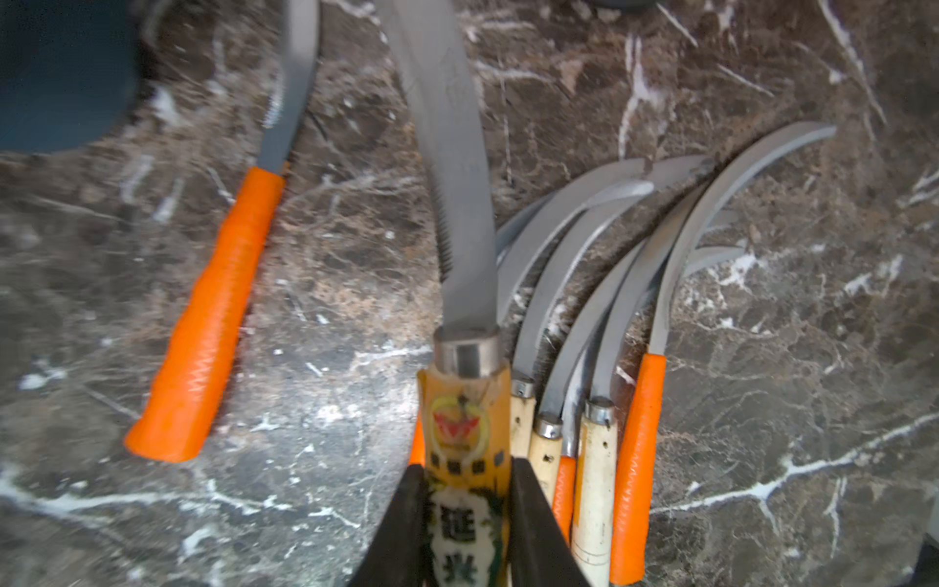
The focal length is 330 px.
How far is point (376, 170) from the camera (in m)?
0.170
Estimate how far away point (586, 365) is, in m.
0.201
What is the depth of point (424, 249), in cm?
18.0
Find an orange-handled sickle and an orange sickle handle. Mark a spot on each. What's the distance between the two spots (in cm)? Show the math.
Orange-handled sickle: pixel (562, 502), depth ≈ 20.5 cm
Orange sickle handle: pixel (167, 435), depth ≈ 16.3 cm
Difference in the image plane ≈ 21.5 cm
Depth difference = 20.5 - 16.3 = 4.2 cm
Distance = √(difference in the image plane² + depth difference²) = √(21.5² + 4.2²) = 21.9 cm
